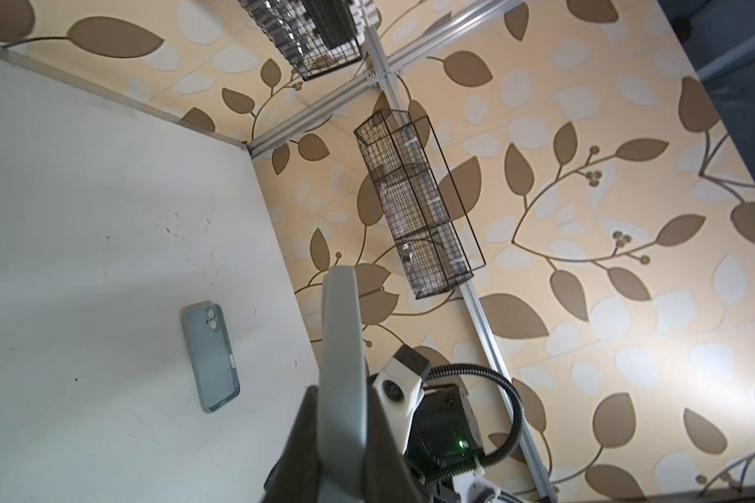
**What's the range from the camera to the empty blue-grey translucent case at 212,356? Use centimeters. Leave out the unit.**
49.3

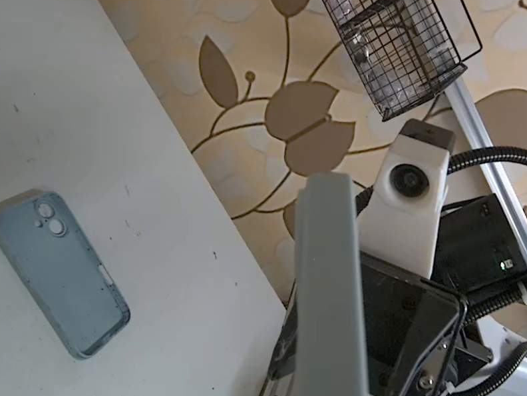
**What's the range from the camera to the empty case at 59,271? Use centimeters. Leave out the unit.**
42.7

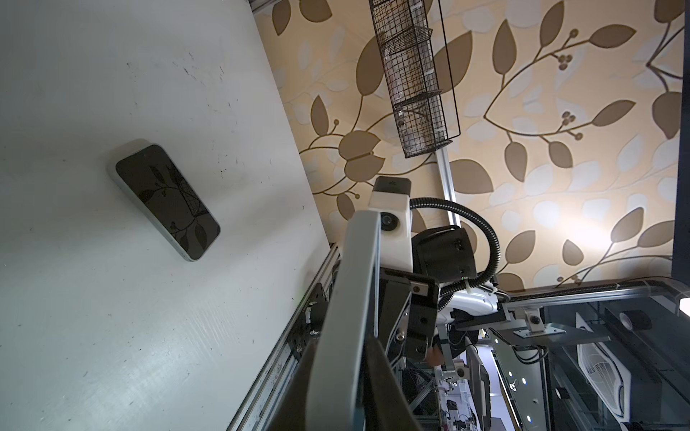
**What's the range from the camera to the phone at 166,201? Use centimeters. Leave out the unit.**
31.9

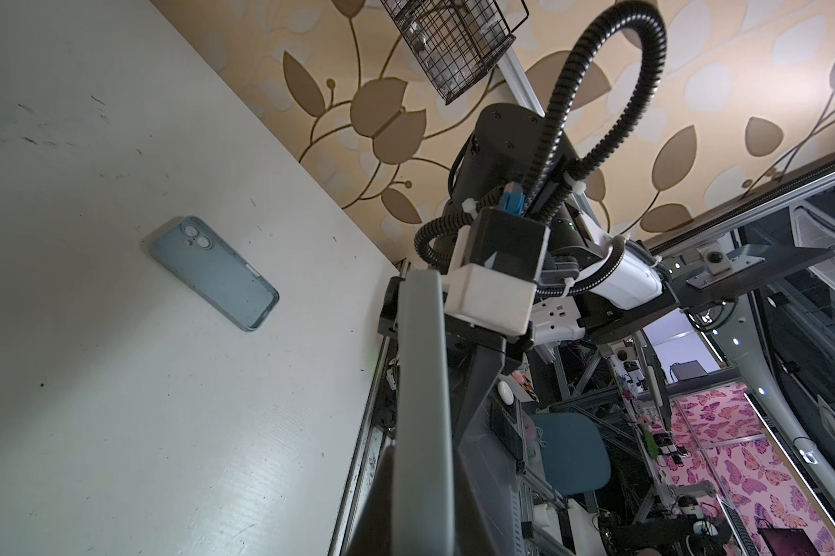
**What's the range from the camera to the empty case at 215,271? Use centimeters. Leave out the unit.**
41.5

